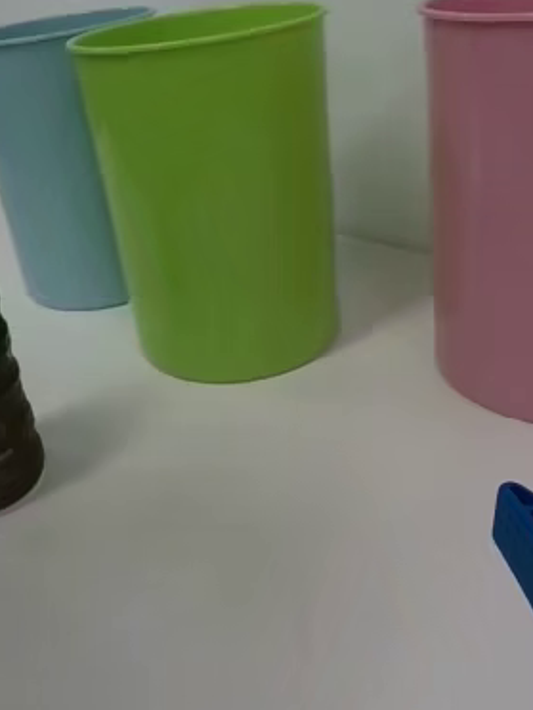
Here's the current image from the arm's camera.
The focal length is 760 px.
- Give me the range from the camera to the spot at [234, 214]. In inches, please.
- 17.8 in
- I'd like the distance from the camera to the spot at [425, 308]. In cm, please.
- 57.8 cm
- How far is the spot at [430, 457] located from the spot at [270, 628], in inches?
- 5.6 in
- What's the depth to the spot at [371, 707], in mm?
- 302 mm
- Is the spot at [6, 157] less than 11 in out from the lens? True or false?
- false
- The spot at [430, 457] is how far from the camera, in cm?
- 42.8 cm
